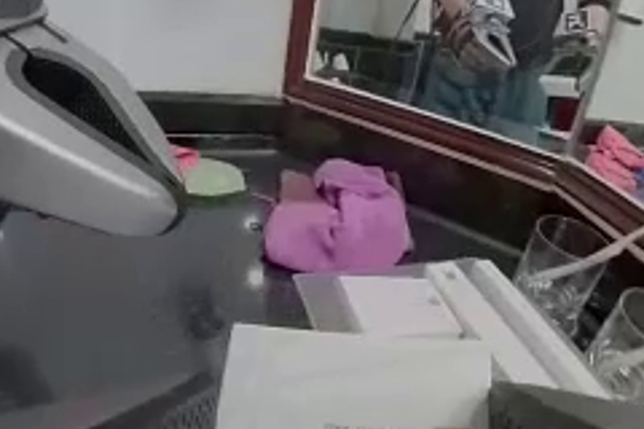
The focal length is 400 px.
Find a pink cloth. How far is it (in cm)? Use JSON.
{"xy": [339, 223], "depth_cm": 40.8}
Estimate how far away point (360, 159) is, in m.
0.56
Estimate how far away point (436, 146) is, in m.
0.49
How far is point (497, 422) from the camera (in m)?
0.09
